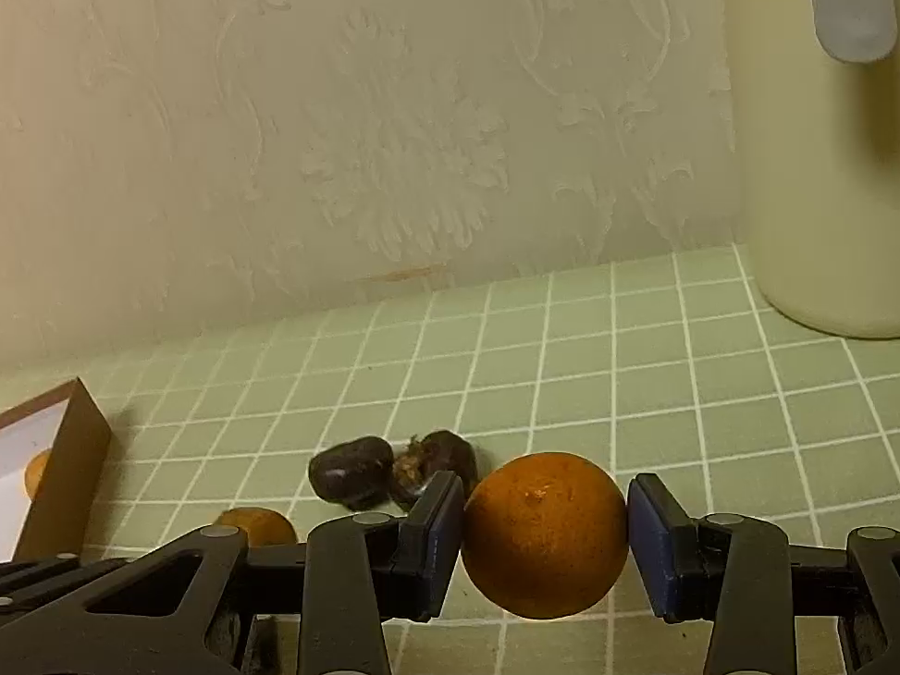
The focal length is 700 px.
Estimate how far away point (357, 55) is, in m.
0.389
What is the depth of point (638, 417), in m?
0.305
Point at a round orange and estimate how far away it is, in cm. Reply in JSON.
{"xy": [545, 546], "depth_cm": 12.5}
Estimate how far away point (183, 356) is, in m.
0.451
